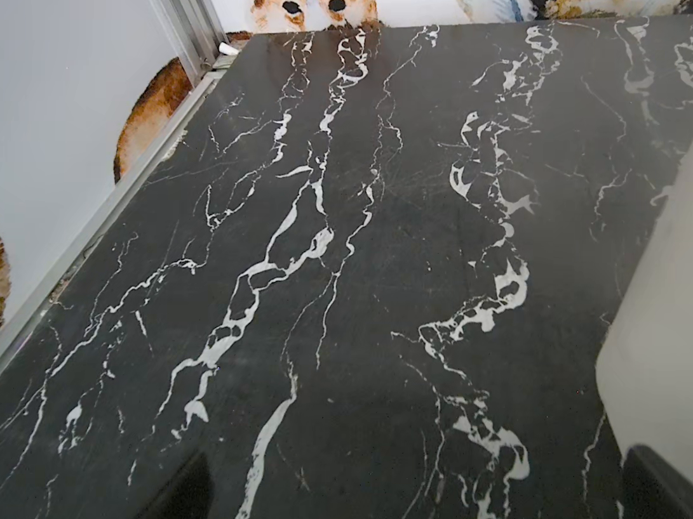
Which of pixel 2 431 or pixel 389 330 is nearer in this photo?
pixel 389 330

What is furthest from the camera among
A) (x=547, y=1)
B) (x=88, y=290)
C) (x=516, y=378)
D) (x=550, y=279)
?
(x=547, y=1)

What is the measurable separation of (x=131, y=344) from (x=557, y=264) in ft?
0.70

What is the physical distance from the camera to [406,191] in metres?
0.25

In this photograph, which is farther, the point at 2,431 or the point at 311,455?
the point at 2,431

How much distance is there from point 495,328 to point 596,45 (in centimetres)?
24.9

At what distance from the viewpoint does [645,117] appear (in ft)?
0.79

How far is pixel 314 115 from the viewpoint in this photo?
317 mm

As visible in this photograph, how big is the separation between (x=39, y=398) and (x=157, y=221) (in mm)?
103

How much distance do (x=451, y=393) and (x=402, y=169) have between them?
13.7cm

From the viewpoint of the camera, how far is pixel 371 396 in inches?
7.26

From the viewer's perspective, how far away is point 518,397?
168 mm

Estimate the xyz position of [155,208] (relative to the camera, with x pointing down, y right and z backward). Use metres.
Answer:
(-0.032, -0.117, -0.293)

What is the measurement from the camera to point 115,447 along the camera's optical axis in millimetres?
203

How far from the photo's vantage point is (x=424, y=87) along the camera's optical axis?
1.014 ft

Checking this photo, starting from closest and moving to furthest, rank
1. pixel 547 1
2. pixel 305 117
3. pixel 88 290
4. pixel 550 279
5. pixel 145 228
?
1. pixel 550 279
2. pixel 88 290
3. pixel 145 228
4. pixel 305 117
5. pixel 547 1

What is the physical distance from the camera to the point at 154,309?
24.3 centimetres

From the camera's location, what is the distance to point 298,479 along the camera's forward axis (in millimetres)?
174

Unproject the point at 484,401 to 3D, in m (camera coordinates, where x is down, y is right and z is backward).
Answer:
(0.054, 0.057, -0.171)

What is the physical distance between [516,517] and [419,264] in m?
0.11

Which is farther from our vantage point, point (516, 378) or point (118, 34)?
point (118, 34)

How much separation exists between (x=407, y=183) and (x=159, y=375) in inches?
6.18

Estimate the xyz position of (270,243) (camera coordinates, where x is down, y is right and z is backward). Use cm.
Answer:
(-0.9, -4.1, -25.2)
